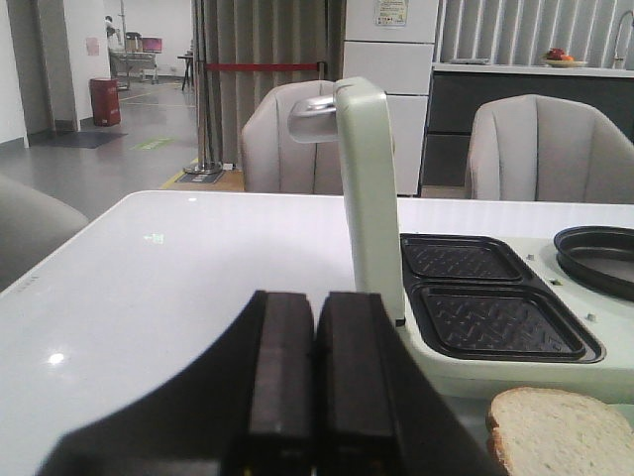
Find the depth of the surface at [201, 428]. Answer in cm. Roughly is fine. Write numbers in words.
seven centimetres
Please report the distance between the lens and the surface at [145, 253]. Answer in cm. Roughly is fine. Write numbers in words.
sixty-seven centimetres
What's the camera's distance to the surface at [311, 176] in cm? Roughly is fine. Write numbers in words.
one hundred seventy-three centimetres
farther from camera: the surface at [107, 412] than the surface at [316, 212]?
no
